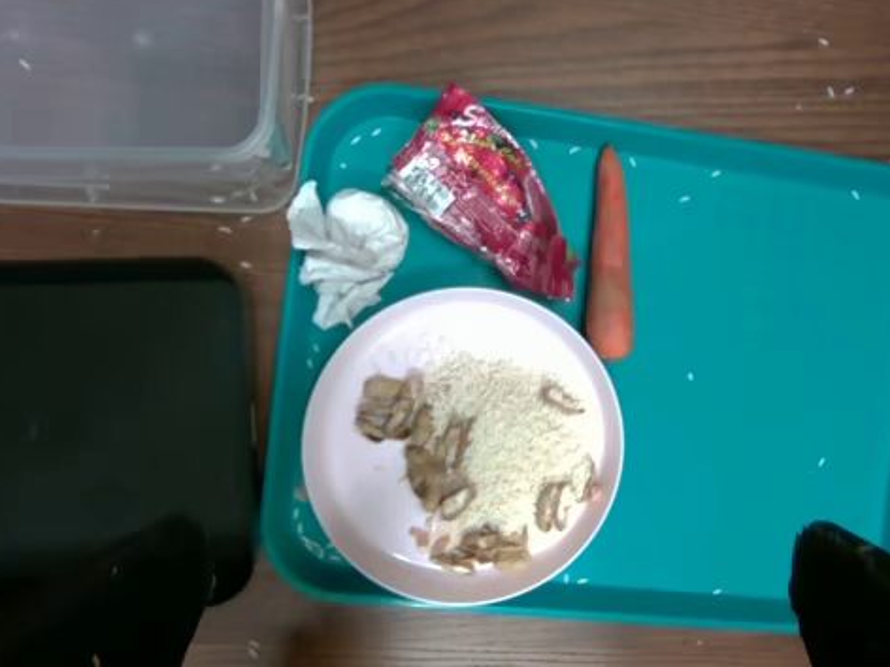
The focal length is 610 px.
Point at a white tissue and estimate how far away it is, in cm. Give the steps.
Position in the image: (353, 236)
Endpoints: (340, 192), (365, 308)
Apparent size = √((365 − 340)² + (308 − 192)²) = 119 px
Physical size ≈ 6.6 cm
Depth = focal length × physical size ÷ apparent size = 610 × 6.6 ÷ 119 = 33.8 cm
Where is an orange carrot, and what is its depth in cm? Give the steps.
Position in the image: (608, 308)
Endpoints: (609, 147), (609, 358)
Apparent size = 358 − 147 = 211 px
Physical size ≈ 12.8 cm
Depth = focal length × physical size ÷ apparent size = 610 × 12.8 ÷ 211 = 37.0 cm
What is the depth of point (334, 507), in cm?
35.3
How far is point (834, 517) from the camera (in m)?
0.402
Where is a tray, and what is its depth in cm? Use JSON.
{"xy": [792, 242], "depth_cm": 39.5}
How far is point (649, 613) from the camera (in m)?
0.378
